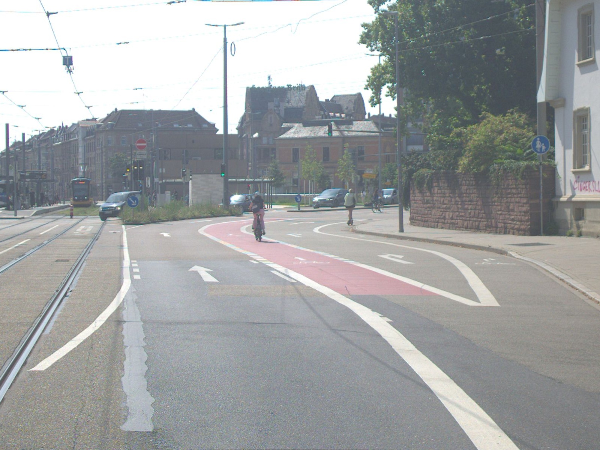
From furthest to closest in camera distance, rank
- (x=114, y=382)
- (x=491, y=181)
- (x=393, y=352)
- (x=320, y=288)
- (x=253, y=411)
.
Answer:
(x=491, y=181) → (x=320, y=288) → (x=393, y=352) → (x=114, y=382) → (x=253, y=411)

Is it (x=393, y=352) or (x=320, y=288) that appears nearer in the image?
(x=393, y=352)

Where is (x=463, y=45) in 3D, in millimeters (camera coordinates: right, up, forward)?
(6742, 7356, 53043)

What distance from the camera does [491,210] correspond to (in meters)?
47.5

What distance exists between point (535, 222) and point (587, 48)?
19.7 feet

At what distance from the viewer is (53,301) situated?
17.0 m

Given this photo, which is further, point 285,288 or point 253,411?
point 285,288

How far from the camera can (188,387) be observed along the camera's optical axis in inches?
390

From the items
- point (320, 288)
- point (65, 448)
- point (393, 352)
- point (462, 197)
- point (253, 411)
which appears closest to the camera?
point (65, 448)

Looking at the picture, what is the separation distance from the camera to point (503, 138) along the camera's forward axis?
4669 centimetres

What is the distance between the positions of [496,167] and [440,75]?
28.0 ft

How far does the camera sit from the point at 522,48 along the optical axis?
174 ft

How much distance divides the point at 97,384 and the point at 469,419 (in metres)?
2.88

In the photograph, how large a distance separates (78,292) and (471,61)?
121 feet

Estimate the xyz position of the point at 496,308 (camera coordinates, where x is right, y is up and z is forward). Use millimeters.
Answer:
(2694, -1134, 17667)

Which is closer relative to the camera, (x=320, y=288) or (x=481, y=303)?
(x=481, y=303)

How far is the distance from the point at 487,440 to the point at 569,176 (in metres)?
34.2

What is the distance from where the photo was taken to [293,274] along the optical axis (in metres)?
23.0

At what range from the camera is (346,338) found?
44.8ft

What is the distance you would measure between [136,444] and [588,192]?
110 feet

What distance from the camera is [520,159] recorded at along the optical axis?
144 ft

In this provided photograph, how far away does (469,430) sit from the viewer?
8564 millimetres

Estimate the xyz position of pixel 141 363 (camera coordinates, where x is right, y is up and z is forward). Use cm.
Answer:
(-137, -119, 1112)
